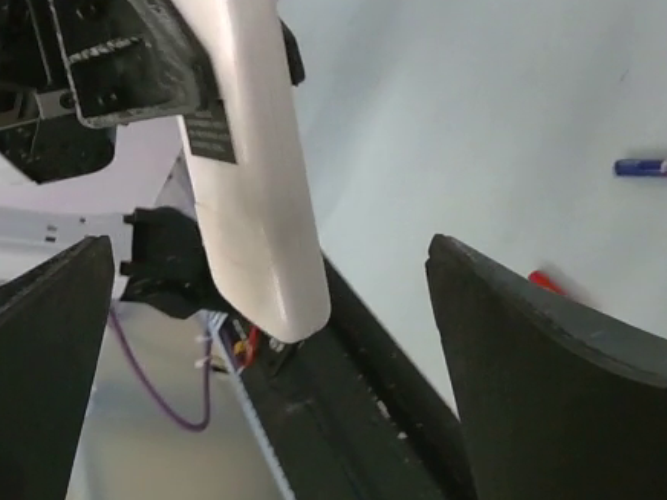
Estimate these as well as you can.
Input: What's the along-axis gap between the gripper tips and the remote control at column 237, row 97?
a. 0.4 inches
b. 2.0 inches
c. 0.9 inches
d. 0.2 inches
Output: c
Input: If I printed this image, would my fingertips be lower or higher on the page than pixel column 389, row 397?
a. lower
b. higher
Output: b
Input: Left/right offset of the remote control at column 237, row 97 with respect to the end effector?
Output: 0.3 inches to the left
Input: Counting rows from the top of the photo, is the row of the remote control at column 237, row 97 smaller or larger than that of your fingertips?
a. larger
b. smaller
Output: b
